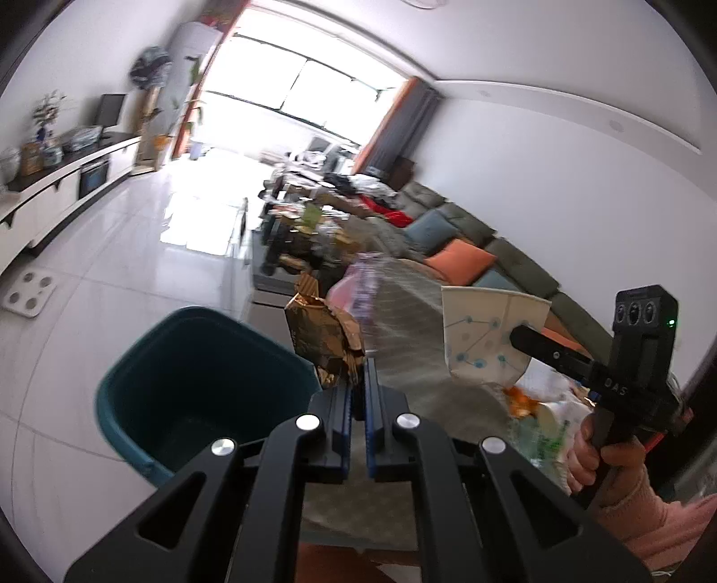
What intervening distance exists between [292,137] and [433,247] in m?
3.245

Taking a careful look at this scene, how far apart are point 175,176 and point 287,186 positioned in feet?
4.957

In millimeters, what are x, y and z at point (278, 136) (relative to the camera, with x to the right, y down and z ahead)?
(-1350, -2610, 3756)

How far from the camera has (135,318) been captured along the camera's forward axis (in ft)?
2.794

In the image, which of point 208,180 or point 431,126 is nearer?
point 208,180

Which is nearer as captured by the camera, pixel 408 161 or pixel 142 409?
pixel 142 409

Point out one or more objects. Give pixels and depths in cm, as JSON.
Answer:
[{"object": "cup", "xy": [484, 337], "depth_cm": 21.9}, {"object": "crumpled gold foil wrapper", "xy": [321, 334], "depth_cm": 10.7}, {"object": "dark teal bin", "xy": [197, 386], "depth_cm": 28.2}]

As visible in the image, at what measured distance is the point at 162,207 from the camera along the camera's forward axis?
159.4 centimetres

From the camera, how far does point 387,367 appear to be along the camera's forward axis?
0.812 ft

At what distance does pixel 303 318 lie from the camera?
0.366 feet

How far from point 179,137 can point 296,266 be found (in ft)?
9.112

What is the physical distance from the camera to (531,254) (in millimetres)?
1880

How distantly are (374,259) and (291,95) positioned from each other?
14.976 ft

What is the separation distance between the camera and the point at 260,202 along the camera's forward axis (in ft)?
4.758

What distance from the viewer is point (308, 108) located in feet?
12.248

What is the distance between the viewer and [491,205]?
2.274 metres

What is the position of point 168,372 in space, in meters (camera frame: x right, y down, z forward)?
(-0.215, 0.083, 0.244)

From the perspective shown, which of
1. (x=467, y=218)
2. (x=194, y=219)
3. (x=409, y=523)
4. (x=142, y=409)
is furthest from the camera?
(x=467, y=218)
